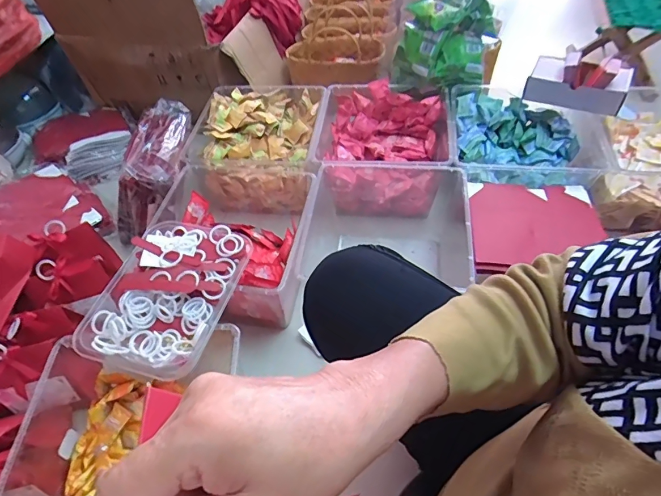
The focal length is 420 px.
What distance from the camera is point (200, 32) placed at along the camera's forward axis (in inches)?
41.43

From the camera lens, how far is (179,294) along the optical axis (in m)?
0.659

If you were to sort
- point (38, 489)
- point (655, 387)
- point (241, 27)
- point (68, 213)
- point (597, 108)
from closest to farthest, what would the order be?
point (655, 387) → point (38, 489) → point (597, 108) → point (68, 213) → point (241, 27)

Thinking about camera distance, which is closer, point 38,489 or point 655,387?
point 655,387

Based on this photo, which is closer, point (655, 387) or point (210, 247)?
point (655, 387)

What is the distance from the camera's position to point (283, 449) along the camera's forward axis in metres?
0.171

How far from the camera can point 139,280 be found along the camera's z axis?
26.45 inches

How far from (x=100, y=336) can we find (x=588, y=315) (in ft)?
2.133

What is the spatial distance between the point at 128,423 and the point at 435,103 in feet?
3.120

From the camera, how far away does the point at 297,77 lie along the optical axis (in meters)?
1.262

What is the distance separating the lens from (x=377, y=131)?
110.5 centimetres

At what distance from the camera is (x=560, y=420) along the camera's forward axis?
254mm

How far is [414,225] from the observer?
104.0 centimetres

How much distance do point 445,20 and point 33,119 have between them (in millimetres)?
1252

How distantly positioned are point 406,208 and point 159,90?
31.34 inches

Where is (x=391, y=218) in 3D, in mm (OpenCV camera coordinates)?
(151, -74, 1044)

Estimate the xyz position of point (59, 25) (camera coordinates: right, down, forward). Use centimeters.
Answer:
(-73.2, -60.2, 113.9)

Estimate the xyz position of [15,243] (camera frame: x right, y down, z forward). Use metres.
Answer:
(-0.584, -0.009, 0.780)

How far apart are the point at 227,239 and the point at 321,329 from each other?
0.293 metres

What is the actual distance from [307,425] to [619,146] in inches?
44.57

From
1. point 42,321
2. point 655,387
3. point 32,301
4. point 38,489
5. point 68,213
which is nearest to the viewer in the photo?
point 655,387

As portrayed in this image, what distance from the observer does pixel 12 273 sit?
76.8 centimetres

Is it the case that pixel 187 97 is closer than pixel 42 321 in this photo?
No
